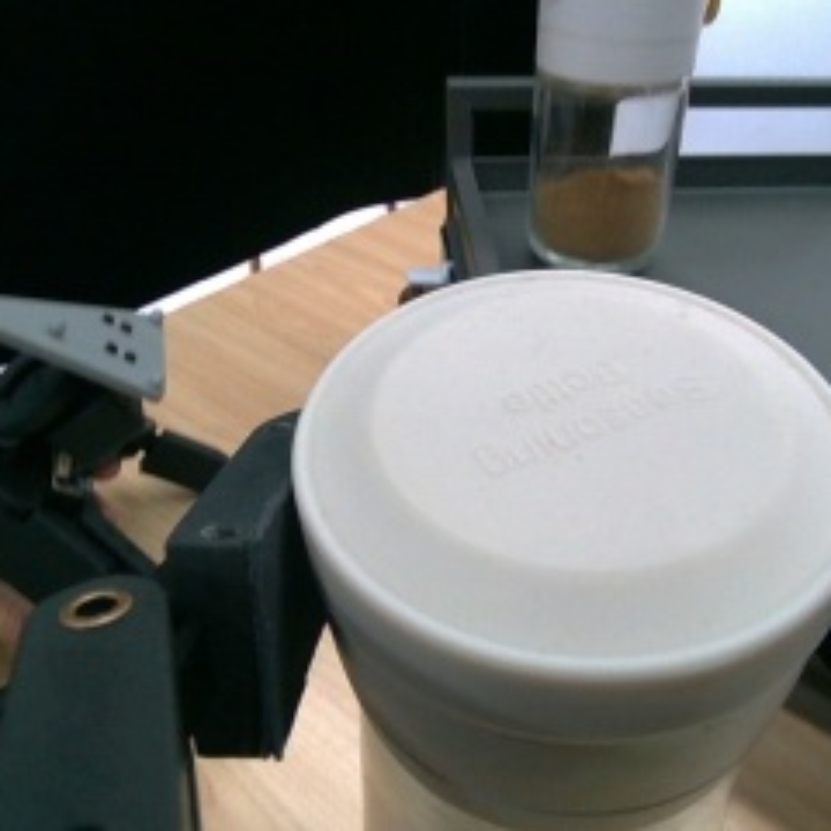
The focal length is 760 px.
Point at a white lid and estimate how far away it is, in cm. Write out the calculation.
Location: (614, 43)
Edges: (538, 43), (697, 43)
Size in pixels = 697 − 538 = 159 px
Physical size ≈ 5.4 cm
Distance from the camera = focal length × physical size / size in pixels = 760 × 5.4 / 159 = 25.8 cm
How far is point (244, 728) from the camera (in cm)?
7.2
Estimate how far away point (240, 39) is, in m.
1.209
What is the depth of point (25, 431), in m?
0.246
